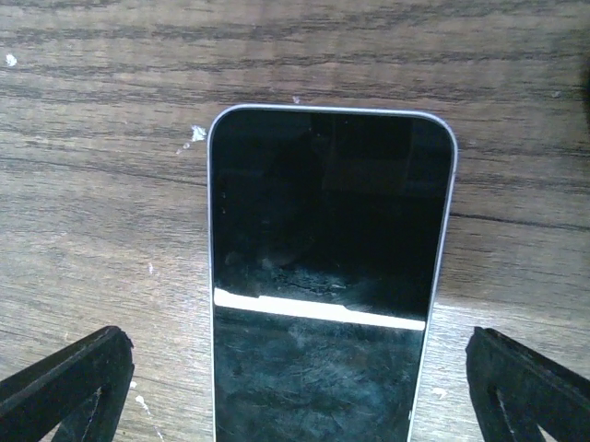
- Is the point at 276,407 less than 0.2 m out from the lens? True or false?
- True
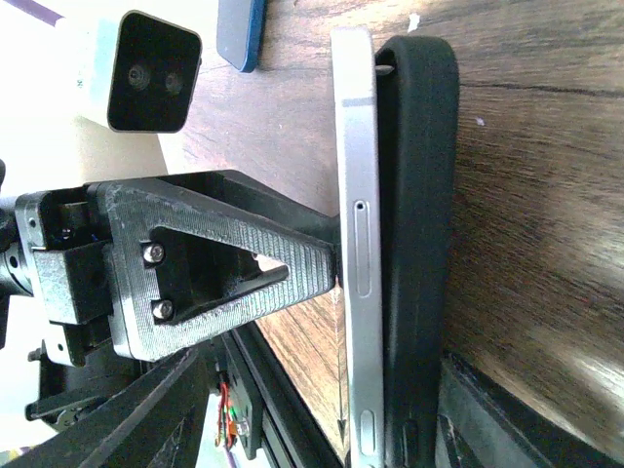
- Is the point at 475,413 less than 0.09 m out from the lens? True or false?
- True
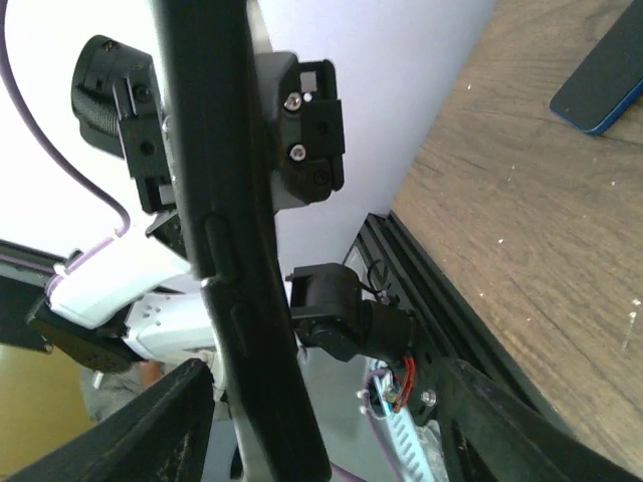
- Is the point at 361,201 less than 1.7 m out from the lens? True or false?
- True
